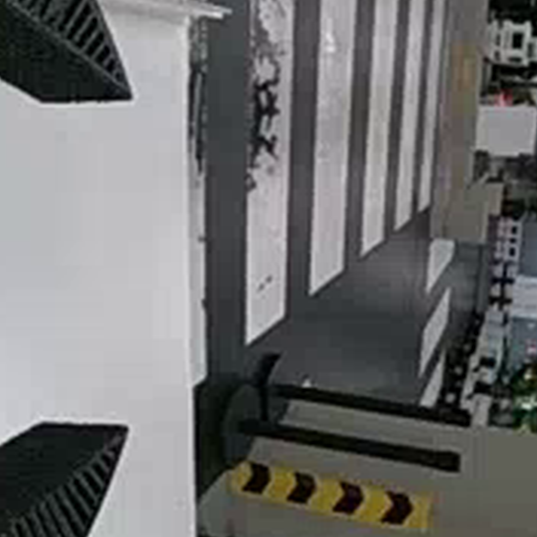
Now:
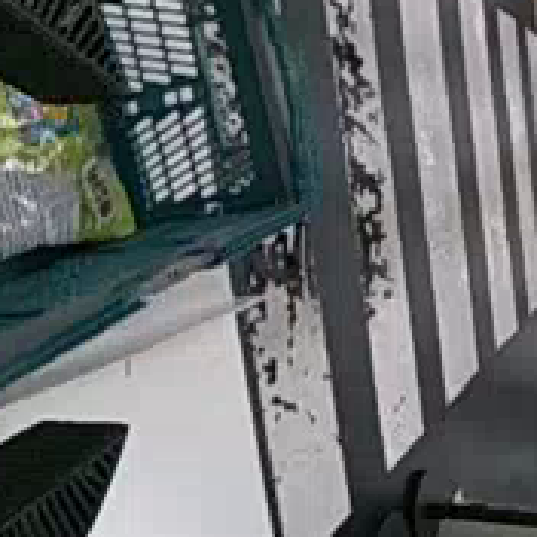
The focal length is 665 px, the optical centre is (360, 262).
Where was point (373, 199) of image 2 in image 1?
[271, 70]
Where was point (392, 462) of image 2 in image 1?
[250, 338]
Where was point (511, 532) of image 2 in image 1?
[352, 420]
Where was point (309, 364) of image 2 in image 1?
[186, 220]
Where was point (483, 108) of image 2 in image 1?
[387, 13]
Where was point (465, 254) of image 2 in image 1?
[348, 154]
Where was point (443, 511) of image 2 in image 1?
[294, 390]
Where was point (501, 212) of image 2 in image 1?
[386, 120]
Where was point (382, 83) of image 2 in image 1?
out of view
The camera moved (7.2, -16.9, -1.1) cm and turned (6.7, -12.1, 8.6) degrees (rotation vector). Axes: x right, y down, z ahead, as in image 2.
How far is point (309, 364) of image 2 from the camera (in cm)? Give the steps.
In image 1: (186, 220)
Lens distortion: small
With the camera's turn undone = (186, 220) rotated by (-6.7, 12.1, -8.6) degrees = (331, 313)
Parallax in y = 313 − 364 = -51 px
Pixels from centre = 313 − 262 = 51 px
Depth = (focal length × move down − pixels from centre × move ahead) / parallax = (665 × (-16.9) − 51 × (-1.1)) / (-51) = (-11238.5 − (-56.1)) / (-51) = -11182.4 / (-51) = 219.3 cm
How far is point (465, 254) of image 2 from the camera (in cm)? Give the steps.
In image 1: (348, 154)
Lens distortion: small
With the camera's turn undone = (348, 154) rotated by (-6.7, 12.1, -8.6) degrees = (479, 224)
Parallax in y = 224 − 254 = -30 px
Pixels from centre = 224 − 262 = -38 px
Depth = (focal length × move down − pixels from centre × move ahead) / parallax = (665 × (-16.9) − (-38) × (-1.1)) / (-30) = (-11238.5 − 41.8) / (-30) = -11280.3 / (-30) = 376.0 cm
